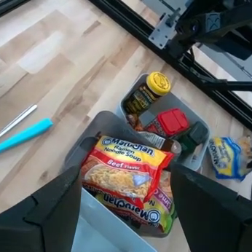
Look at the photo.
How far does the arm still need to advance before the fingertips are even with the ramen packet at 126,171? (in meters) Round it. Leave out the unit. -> 0.23
